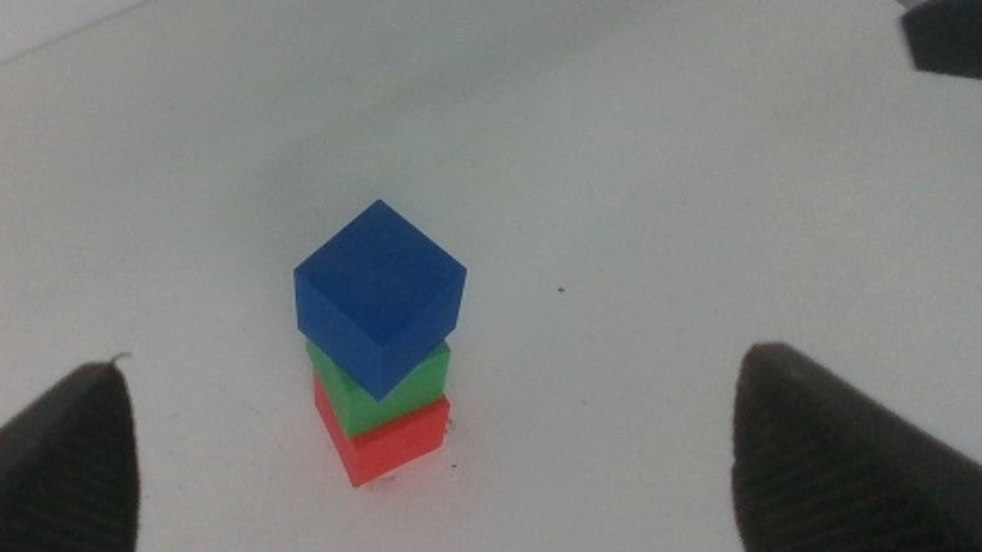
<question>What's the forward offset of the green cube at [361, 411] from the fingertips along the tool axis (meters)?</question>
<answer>It's 0.260m.</answer>
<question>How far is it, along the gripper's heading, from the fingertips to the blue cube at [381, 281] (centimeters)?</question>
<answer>24.7cm from the fingertips.</answer>
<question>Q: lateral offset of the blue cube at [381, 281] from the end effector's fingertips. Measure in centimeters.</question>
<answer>About 1.2cm to the left, I think.</answer>
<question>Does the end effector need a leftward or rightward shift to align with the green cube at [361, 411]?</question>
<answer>I'm going with left.</answer>
